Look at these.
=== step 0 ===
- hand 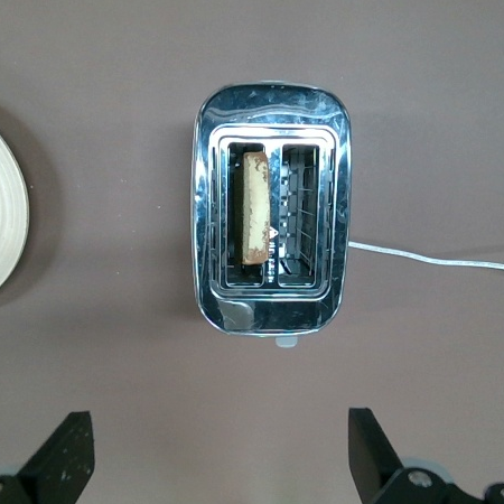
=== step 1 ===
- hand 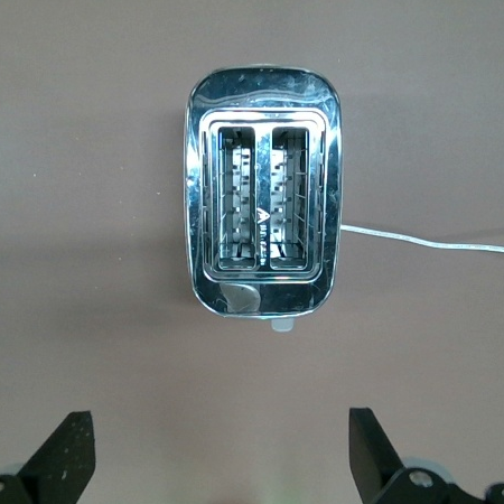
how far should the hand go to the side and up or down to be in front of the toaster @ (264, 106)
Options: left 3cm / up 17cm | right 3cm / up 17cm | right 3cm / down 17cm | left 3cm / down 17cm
right 3cm / up 17cm
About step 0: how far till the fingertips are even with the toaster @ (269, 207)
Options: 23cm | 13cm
23cm
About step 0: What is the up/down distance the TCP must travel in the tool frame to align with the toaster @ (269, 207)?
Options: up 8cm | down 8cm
up 8cm
